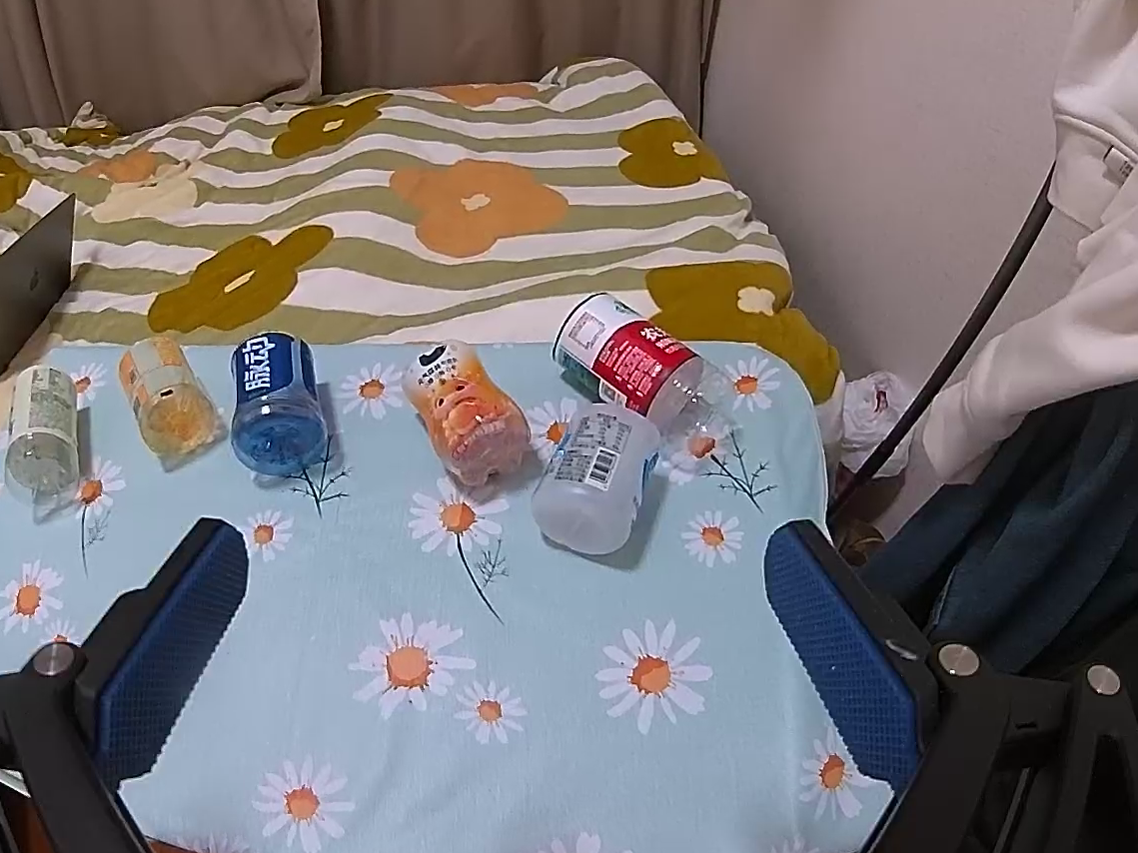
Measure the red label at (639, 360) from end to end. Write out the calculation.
Actual span ≈ 5.1 cm
Edge pixels: (616, 390), (663, 332)
Span in pixels = √((663 - 616)² + (390 - 332)²) = 75 px
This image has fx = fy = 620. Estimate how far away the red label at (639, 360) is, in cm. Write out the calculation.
Distance from the camera = focal length · actual span / span in pixels = 620 · 5.1 / 75 = 42.2 cm
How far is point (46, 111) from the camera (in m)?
1.356
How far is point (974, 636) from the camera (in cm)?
23.2
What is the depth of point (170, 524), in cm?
37.1
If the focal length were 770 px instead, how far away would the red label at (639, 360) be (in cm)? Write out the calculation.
Distance from the camera = focal length · actual span / span in pixels = 770 · 5.1 / 75 = 52.4 cm
